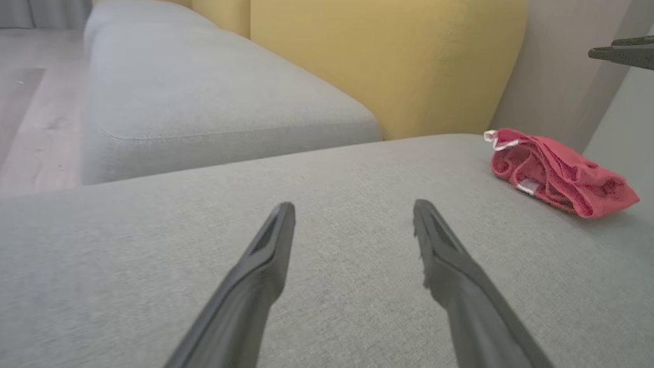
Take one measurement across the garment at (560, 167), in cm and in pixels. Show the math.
True span ≈ 7.3 cm
Edge pixels: (545, 201), (570, 148)
Apparent span = √((570 - 545)² + (201 - 148)²) = 59 px
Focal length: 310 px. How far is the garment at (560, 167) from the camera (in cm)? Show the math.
Depth = focal length × true span / apparent span = 310 × 7.3 / 59 = 38.4 cm
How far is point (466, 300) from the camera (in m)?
0.07
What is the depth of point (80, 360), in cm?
14.2
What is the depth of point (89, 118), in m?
0.49
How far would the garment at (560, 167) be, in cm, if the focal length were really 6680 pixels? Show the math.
Depth = focal length × true span / apparent span = 6680 × 7.3 / 59 = 826.5 cm
